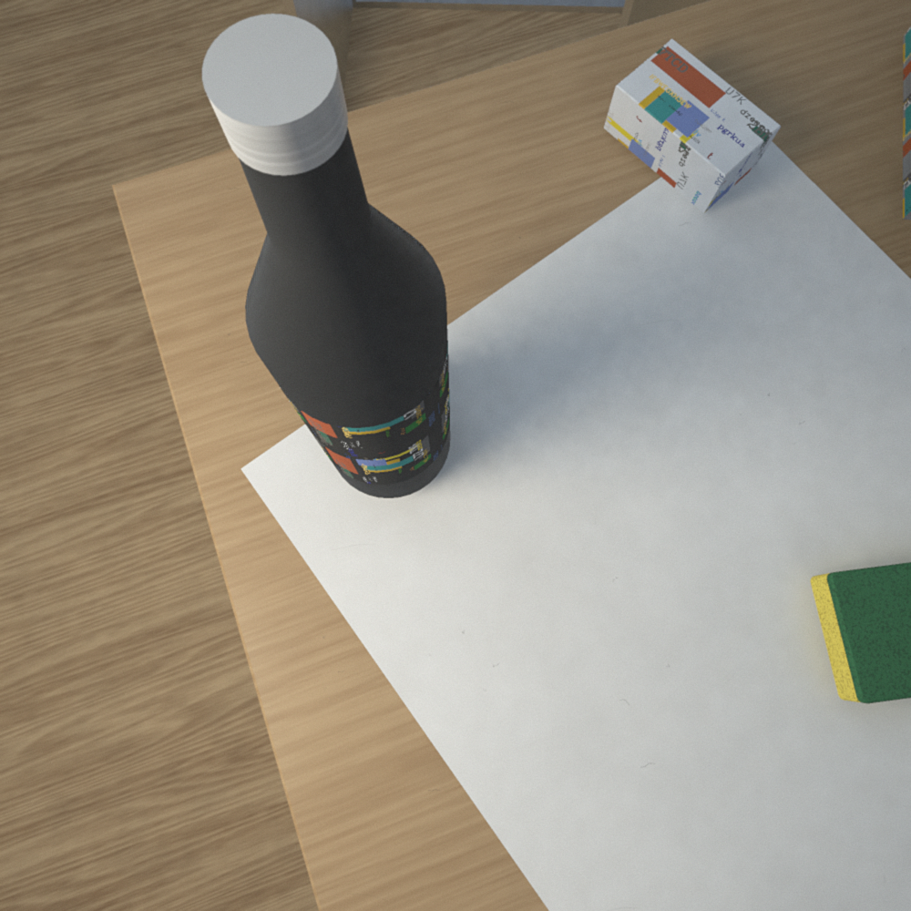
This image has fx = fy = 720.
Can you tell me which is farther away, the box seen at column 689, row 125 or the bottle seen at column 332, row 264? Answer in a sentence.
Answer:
Of the box seen at column 689, row 125 and the bottle seen at column 332, row 264, the more remote from the camera is the box.
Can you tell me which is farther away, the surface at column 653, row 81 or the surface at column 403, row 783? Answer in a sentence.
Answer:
Of the surface at column 653, row 81 and the surface at column 403, row 783, the more remote from the camera is the surface at column 653, row 81.
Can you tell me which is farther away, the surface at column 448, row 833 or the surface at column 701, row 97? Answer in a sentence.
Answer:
Of the surface at column 448, row 833 and the surface at column 701, row 97, the more remote from the camera is the surface at column 701, row 97.
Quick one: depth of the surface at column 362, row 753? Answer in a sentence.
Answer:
Measured from the camera, the surface at column 362, row 753 is 16.0 inches away.
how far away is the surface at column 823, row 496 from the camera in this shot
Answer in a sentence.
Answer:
From where the picture was taken, the surface at column 823, row 496 is about 17.4 inches away.
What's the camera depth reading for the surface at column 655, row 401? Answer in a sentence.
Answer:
From the lens, the surface at column 655, row 401 is about 18.0 inches away.
